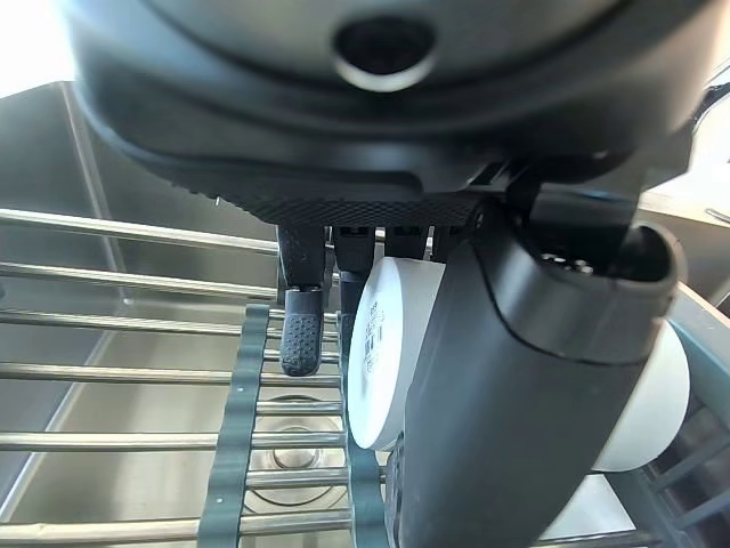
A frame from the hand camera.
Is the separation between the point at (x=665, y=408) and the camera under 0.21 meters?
yes

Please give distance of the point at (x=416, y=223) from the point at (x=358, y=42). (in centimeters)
about 5.1 centimeters

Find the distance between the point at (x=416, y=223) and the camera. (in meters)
about 0.090 meters

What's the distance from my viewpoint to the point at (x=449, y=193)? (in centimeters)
about 7.3 centimeters

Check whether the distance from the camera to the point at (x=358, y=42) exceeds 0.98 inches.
yes

